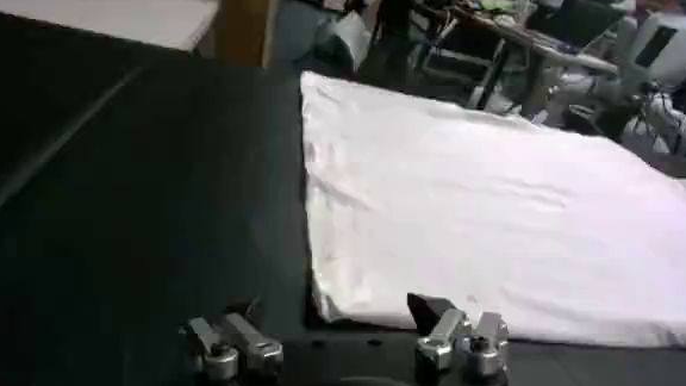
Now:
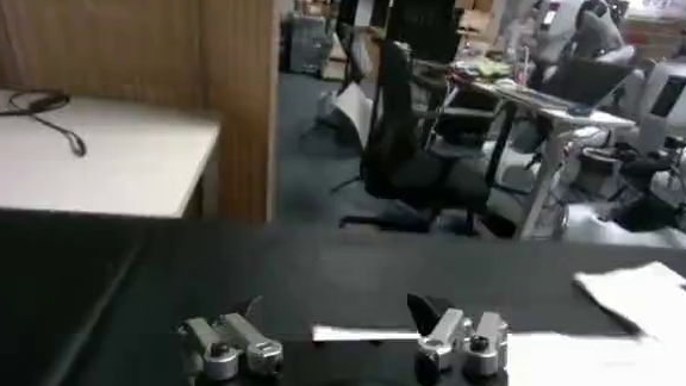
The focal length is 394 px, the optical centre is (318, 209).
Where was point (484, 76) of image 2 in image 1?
[484, 11]
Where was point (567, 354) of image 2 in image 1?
[504, 173]
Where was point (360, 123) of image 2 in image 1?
[355, 51]
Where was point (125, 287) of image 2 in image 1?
[136, 78]
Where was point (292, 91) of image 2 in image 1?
[290, 16]
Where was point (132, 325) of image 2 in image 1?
[144, 100]
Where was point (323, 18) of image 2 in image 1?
out of view
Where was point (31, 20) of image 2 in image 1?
out of view
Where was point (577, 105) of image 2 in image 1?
[567, 43]
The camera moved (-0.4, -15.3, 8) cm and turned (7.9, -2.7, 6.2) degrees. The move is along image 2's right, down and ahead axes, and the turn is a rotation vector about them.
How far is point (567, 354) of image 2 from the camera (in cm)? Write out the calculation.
Match in image 1: (504, 173)
Lens distortion: small
Corrected for the turn = (504, 173) rotated by (-7.9, 2.7, -6.2) degrees = (524, 206)
Shift in y = 206 − 354 = -148 px
Pixels from centre = 206 − 209 = -3 px
Depth = (focal length × move down − pixels from centre × move ahead) ÷ shift = (394 × (-15.3) − (-3) × 8) ÷ (-148) = (-6028.2 − (-24)) ÷ (-148) = -6004.2 ÷ (-148) = 40.6 cm
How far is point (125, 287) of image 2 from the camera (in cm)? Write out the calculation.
Match in image 1: (136, 78)
Lens distortion: small
Corrected for the turn = (136, 78) rotated by (-7.9, 2.7, -6.2) degrees = (154, 156)
Shift in y = 156 − 287 = -131 px
Pixels from centre = 156 − 209 = -53 px
Depth = (focal length × move down − pixels from centre × move ahead) ÷ shift = (394 × (-15.3) − (-53) × 8) ÷ (-131) = (-6028.2 − (-424)) ÷ (-131) = -5604.2 ÷ (-131) = 42.8 cm
